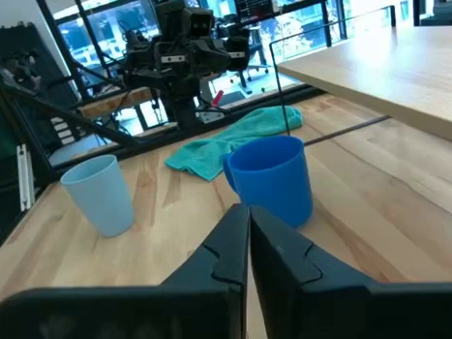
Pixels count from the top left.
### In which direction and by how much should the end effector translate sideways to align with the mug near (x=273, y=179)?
3.9 cm to the right

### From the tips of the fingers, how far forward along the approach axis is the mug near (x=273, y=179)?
about 19.8 cm

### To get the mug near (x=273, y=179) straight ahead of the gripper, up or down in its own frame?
down

